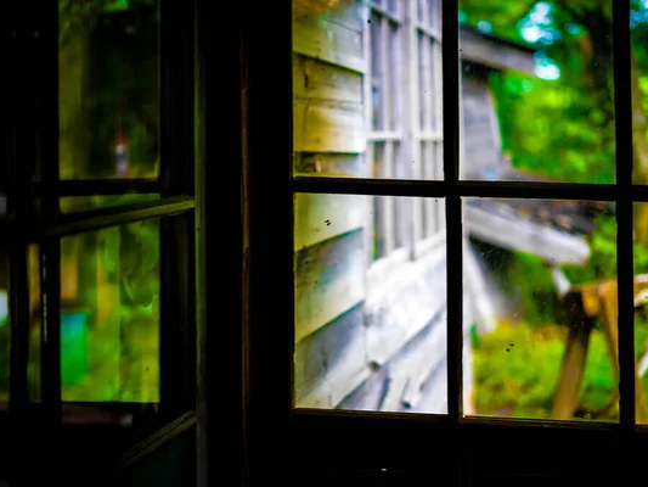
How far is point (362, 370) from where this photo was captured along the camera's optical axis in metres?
2.08

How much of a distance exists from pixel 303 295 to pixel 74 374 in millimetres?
532

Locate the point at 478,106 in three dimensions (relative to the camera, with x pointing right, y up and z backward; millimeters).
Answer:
(399, 353, -2038)

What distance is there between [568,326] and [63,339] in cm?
115

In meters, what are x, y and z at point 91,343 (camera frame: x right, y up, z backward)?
(-0.43, -0.19, -1.46)

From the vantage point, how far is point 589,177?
1.74 metres

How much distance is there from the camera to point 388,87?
2555 mm

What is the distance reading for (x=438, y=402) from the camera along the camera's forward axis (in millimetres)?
1825

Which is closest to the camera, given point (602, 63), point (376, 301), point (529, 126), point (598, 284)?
point (602, 63)

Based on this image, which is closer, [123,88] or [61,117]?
[61,117]

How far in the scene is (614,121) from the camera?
138cm

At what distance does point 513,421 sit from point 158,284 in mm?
687

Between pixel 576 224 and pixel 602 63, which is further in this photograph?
pixel 576 224

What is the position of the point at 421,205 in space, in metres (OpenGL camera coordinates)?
(0.44, 0.17, -3.56)

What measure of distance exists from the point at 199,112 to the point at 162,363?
1.50 feet

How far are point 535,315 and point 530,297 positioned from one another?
0.07 metres

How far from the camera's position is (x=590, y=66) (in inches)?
68.9

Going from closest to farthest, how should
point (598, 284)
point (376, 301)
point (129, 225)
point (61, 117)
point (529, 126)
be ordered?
point (61, 117) < point (129, 225) < point (598, 284) < point (376, 301) < point (529, 126)

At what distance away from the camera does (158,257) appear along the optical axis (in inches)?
55.5

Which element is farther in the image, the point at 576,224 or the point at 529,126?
the point at 529,126

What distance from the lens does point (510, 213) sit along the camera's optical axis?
3705mm

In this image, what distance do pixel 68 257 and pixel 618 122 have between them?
3.07 feet

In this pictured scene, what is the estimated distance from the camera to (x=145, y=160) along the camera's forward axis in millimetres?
1516
